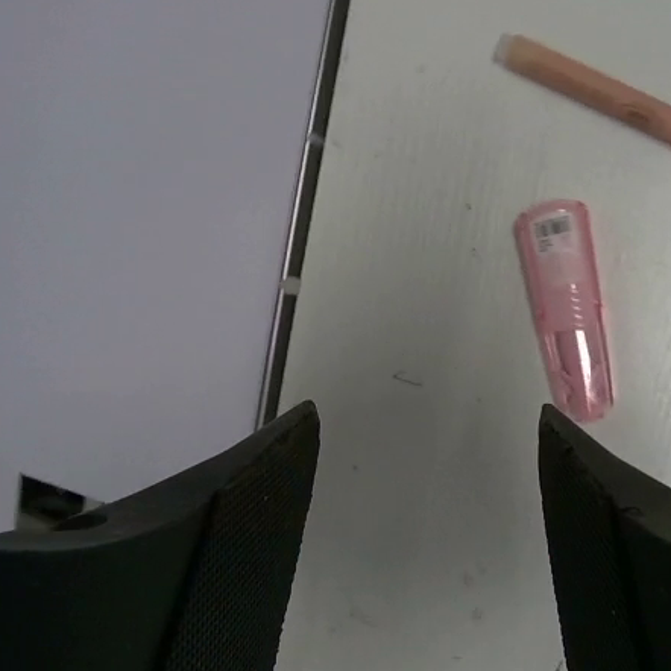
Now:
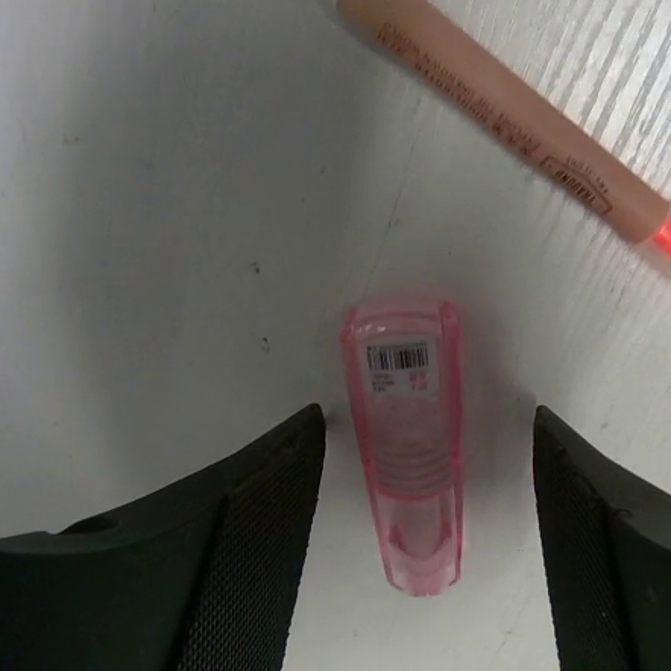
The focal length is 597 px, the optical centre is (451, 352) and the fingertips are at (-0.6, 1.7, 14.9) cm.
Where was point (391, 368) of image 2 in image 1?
[550, 234]
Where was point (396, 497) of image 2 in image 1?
[559, 328]
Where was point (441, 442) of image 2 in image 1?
[586, 285]
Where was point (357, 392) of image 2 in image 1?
[531, 257]
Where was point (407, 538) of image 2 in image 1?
[570, 362]
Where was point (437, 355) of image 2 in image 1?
[576, 223]
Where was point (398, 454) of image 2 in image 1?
[559, 294]
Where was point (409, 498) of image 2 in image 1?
[568, 329]
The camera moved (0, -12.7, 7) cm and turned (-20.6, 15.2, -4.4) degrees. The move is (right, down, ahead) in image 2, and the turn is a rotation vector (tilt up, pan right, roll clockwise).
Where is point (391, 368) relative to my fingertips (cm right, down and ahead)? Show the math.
Match in image 1: (550, 234)
Lens distortion: small
Corrected for the turn = (550, 234) rotated by (20.6, -15.2, 4.4) degrees = (411, -13)
Parallax in y = -13 - 368 = -381 px
Pixels from centre = -13 - 352 = -365 px
Depth = (focal length * move down - pixels from centre * move ahead) / parallax = (597 * (-12.7) - (-365) * 7) / (-381) = (-7581.9 - (-2555)) / (-381) = -5026.9 / (-381) = 13.2 cm
Right of the camera = (x - centre x) * depth / focal length = (391 - 451) * 13.2 / 597 = -1.3 cm
Down from the camera = (y - centre y) * depth / focal length = (368 - 352) * 13.2 / 597 = 0.4 cm
Offset = (right, down, depth) - fingertips = (-1.3, 0.4, 13.2) - (-0.6, 1.7, 14.9) = (-0.7, -1.3, -1.7) cm
Would closing now pinch that exact spot? no
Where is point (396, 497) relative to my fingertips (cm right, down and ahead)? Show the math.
Match in image 1: (559, 328)
Lens distortion: small
Corrected for the turn = (559, 328) rotated by (20.6, -15.2, 4.4) degrees = (410, 104)
Parallax in y = 104 - 497 = -393 px
Pixels from centre = 104 - 352 = -248 px
Depth = (focal length * move down - pixels from centre * move ahead) / parallax = (597 * (-12.7) - (-248) * 7) / (-393) = (-7581.9 - (-1736)) / (-393) = -5845.9 / (-393) = 14.9 cm
Right of the camera = (x - centre x) * depth / focal length = (396 - 451) * 14.9 / 597 = -1.4 cm
Down from the camera = (y - centre y) * depth / focal length = (497 - 352) * 14.9 / 597 = 3.6 cm
Offset = (right, down, depth) - fingertips = (-1.4, 3.6, 14.9) - (-0.6, 1.7, 14.9) = (-0.8, 1.9, 0.0) cm
Would closing now pinch that exact spot? maybe
